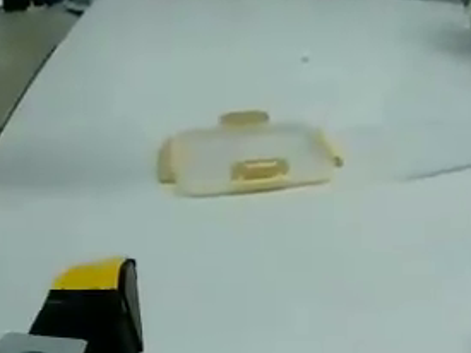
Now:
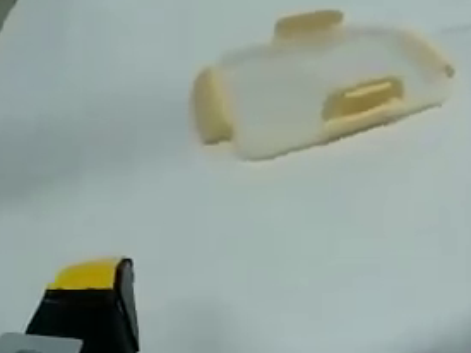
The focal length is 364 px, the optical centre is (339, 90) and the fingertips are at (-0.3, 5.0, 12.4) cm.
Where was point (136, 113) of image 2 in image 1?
[121, 157]
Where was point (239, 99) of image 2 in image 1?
[185, 158]
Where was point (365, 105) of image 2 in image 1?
[260, 175]
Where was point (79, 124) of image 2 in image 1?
[83, 156]
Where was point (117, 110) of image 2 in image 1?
[109, 152]
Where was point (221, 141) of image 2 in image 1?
[169, 182]
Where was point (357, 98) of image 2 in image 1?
[254, 169]
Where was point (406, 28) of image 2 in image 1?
[315, 127]
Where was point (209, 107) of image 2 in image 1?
[166, 161]
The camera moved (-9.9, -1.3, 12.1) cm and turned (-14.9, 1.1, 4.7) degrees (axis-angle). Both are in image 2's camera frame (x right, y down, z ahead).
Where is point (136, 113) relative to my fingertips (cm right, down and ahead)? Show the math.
Match in image 1: (121, 157)
Lens distortion: too large to triangulate
Estimated depth ≈ 23.2 cm
Right of the camera ≈ -14.7 cm
Down from the camera ≈ 1.7 cm
From the fingertips = (right, down, depth) − fingertips = (-14.7, 1.7, 23.2) − (-0.3, 5.0, 12.4) = (-14.4, -3.3, 10.8) cm
Would closing now pinch that exact spot? no
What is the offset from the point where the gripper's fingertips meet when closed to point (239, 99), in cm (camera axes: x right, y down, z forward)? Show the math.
Match in image 1: (185, 158)
Lens distortion: too large to triangulate
Estimated depth ≈ 25.3 cm
Right of the camera ≈ -7.1 cm
Down from the camera ≈ 0.6 cm
From the fingertips = (right, down, depth) − fingertips = (-7.1, 0.6, 25.3) − (-0.3, 5.0, 12.4) = (-6.8, -4.4, 12.9) cm
Would closing now pinch that exact spot? no
